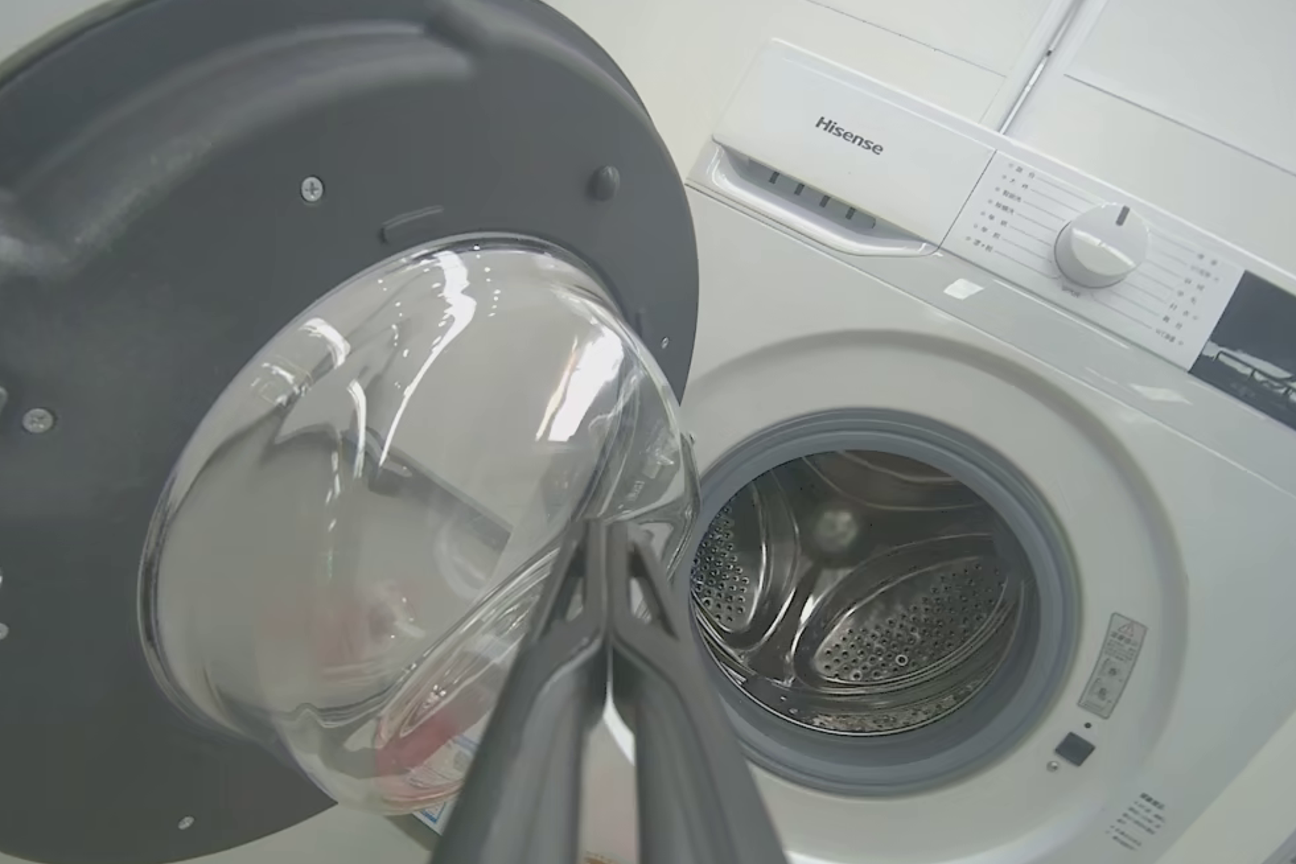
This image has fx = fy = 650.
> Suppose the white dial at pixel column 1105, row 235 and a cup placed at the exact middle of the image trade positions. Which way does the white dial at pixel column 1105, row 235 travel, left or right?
Left.
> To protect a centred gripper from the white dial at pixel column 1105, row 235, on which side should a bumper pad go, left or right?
Right.
